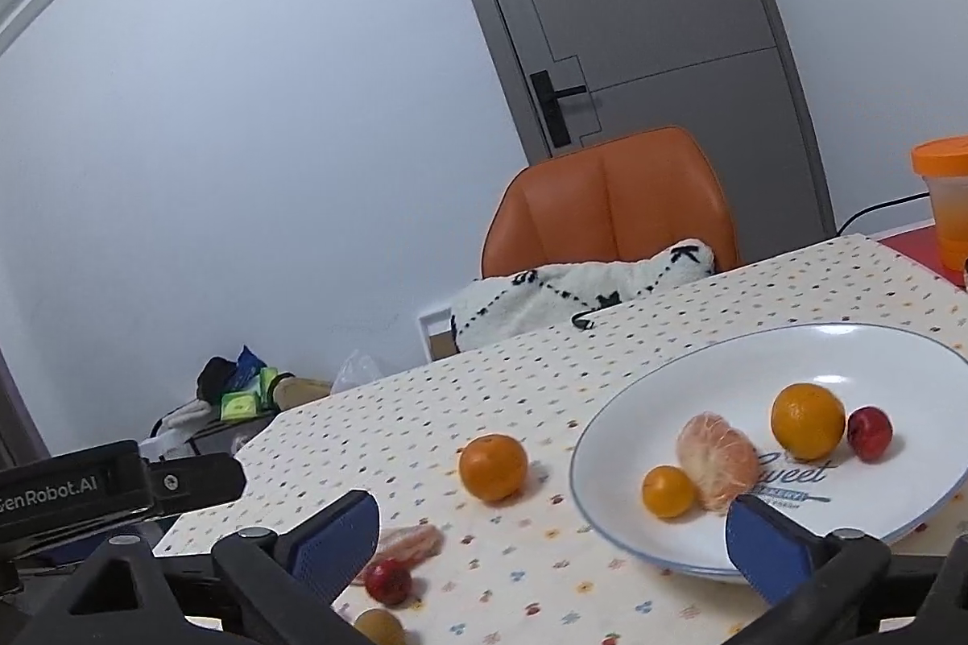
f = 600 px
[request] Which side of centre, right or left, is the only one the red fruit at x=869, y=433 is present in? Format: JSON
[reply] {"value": "right"}
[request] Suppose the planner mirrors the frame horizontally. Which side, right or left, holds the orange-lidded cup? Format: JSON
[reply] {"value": "left"}
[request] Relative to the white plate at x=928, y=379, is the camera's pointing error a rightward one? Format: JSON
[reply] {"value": "no"}
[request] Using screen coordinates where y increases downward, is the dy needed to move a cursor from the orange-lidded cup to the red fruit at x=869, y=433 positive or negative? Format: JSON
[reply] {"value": "positive"}
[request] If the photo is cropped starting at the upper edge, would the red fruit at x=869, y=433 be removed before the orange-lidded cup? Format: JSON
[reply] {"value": "no"}
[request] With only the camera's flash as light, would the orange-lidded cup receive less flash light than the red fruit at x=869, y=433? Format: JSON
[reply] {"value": "yes"}
